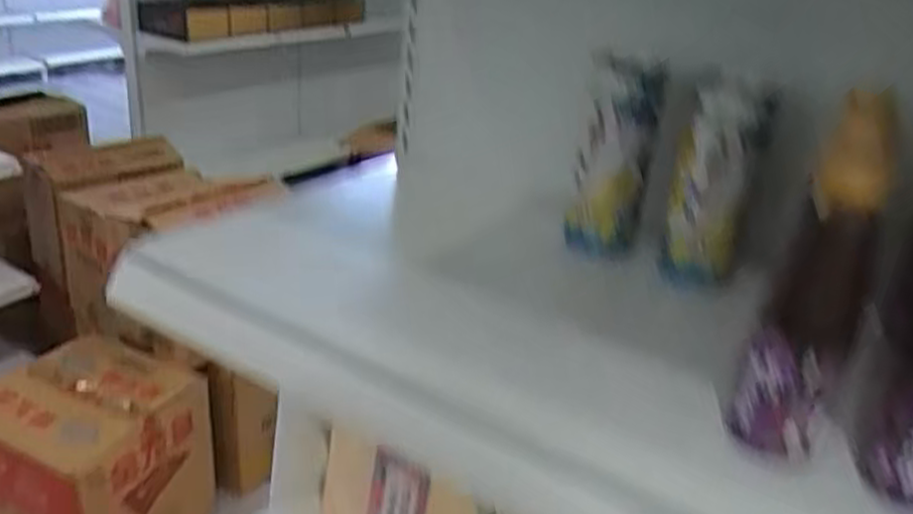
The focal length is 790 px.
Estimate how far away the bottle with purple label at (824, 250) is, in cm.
33.8
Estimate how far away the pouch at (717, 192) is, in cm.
50.5
